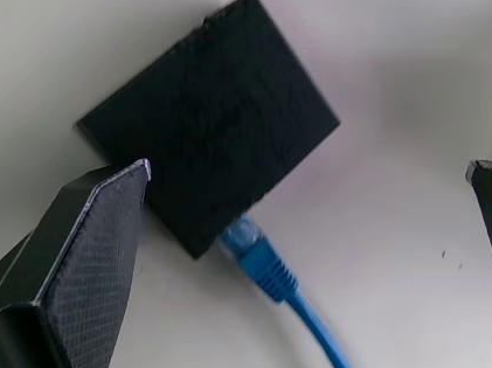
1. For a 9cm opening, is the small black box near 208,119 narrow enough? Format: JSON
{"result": true}
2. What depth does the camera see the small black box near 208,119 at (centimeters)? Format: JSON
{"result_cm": 10.7}
